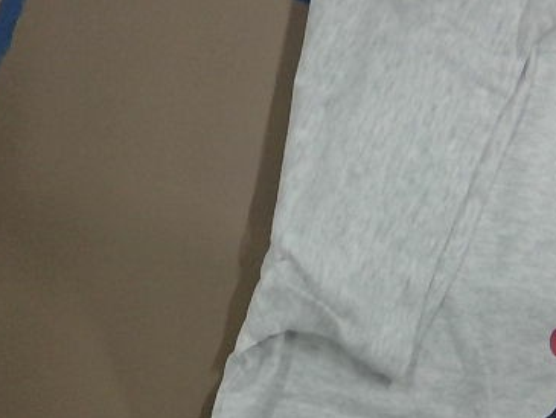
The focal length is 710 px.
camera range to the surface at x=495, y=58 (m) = 0.368
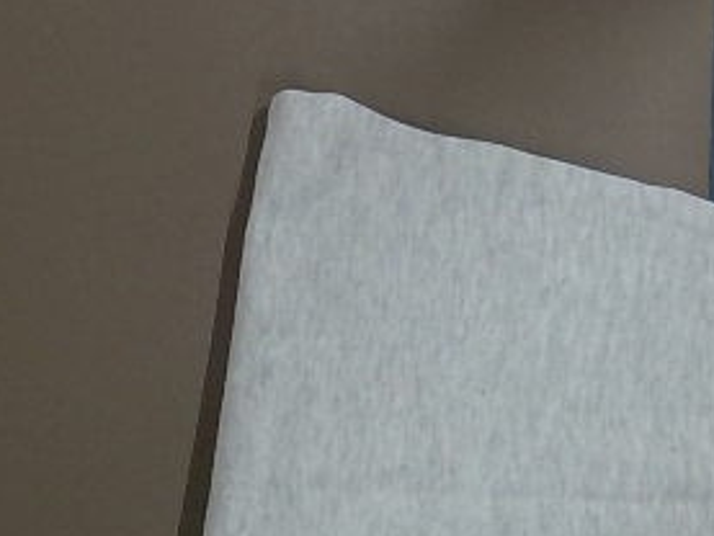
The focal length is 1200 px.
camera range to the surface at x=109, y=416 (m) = 0.325
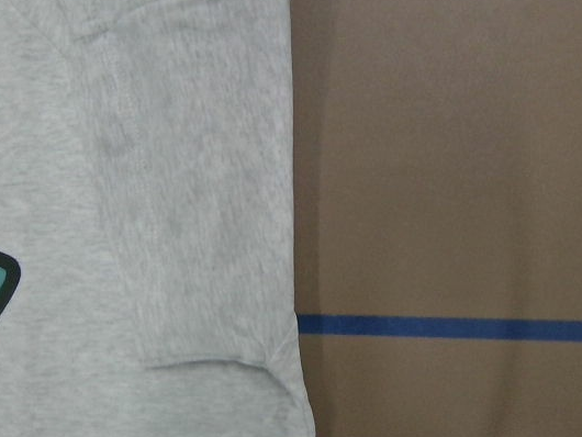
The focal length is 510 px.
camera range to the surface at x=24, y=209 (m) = 0.270
